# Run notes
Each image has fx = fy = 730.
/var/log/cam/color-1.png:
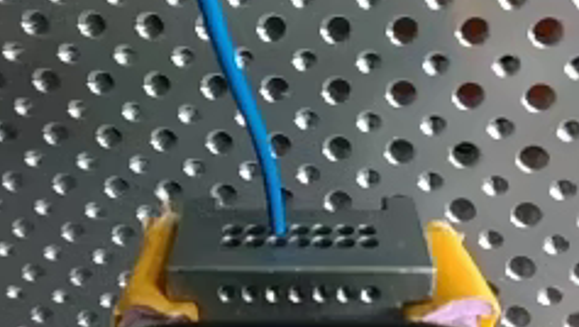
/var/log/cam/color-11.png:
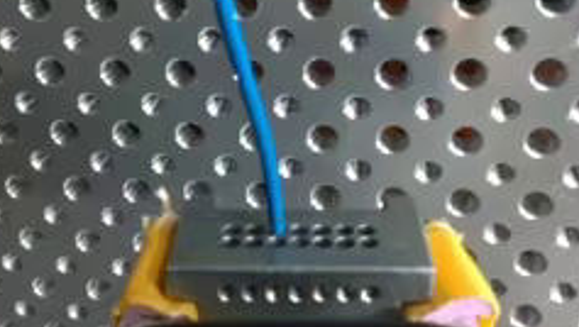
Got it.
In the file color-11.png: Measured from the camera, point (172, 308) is 11.3 cm away.
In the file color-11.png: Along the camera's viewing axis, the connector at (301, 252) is 11.4 cm out.
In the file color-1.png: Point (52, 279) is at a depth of 29.0 cm.
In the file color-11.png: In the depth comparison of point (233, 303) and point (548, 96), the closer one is point (233, 303).
